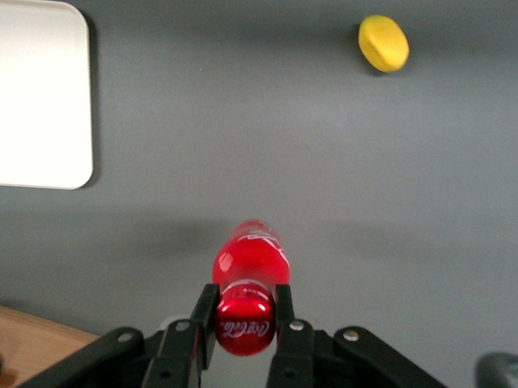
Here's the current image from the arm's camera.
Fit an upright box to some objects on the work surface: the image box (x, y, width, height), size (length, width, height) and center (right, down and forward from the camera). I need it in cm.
1. yellow lemon: [359, 15, 51, 58], [8.3, 5.5, 5.0], [17.6, -21.8, 45.5] cm

